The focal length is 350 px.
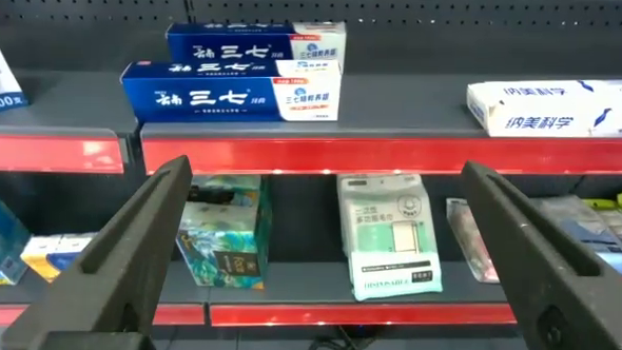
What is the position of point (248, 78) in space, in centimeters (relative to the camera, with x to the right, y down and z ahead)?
(-6.5, -9.9, 35.9)

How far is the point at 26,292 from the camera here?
64.2 centimetres

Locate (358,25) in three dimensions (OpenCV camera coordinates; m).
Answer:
(0.080, -0.249, 0.587)

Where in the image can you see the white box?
(556, 107)

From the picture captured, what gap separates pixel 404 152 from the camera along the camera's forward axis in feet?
1.264

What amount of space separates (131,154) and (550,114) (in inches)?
17.85

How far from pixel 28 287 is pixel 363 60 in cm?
75.3

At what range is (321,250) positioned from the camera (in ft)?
2.458

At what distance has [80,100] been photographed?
411 millimetres

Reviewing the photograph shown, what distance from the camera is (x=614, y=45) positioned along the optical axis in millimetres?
586

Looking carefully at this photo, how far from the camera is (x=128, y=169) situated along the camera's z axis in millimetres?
381

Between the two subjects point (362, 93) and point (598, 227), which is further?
point (598, 227)

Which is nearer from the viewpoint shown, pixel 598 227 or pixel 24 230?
pixel 24 230

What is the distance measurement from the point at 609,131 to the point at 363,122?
270 mm

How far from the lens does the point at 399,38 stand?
57.6 cm

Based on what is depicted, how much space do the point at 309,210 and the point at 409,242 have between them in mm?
253

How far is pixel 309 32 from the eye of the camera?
44.1cm

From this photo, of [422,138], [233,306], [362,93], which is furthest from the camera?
[233,306]
